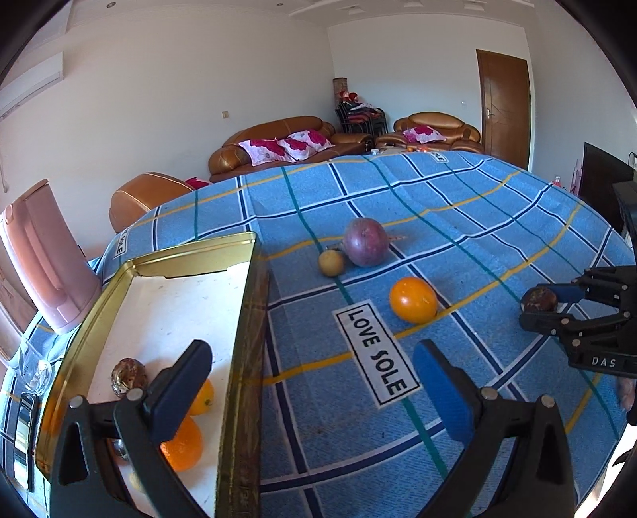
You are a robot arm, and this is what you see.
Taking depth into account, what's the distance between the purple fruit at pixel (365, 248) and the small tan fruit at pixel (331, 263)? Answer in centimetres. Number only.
4

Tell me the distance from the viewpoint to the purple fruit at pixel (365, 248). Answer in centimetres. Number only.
23

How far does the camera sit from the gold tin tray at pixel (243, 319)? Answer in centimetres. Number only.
15

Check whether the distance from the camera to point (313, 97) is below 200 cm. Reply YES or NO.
NO.

